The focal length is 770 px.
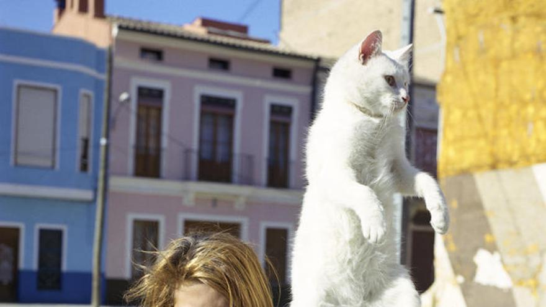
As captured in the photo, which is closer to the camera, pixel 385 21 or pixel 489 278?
pixel 489 278

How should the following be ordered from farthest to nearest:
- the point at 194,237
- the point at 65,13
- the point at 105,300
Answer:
the point at 65,13, the point at 105,300, the point at 194,237

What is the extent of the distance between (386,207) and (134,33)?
18816 mm

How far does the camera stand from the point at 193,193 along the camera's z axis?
2130 cm

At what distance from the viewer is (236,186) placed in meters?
21.6

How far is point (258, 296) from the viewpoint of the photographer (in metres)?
1.97

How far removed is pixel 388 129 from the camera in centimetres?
236

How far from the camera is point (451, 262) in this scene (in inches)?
257

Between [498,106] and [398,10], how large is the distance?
16.8 m

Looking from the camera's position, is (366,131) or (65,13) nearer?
(366,131)

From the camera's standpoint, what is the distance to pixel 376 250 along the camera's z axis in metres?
2.27

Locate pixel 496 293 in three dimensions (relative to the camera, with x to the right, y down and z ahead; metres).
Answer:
(1.76, 1.10, 6.09)

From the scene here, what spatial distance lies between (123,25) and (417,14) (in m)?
8.19

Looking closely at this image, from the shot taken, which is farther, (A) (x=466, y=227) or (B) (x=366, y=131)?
(A) (x=466, y=227)

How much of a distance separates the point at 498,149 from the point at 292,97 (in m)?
16.8

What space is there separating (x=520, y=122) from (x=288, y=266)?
11.9 feet

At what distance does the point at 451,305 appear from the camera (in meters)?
6.40

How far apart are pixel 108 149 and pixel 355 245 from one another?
18.0 metres

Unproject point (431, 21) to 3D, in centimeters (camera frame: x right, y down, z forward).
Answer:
(444, -370, 2162)

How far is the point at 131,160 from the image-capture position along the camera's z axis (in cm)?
2088

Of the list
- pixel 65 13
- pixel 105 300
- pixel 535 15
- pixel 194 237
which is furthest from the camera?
pixel 65 13

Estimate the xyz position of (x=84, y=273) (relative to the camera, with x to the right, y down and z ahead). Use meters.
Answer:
(-4.91, 3.14, 20.17)

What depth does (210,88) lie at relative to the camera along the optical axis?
71.6ft
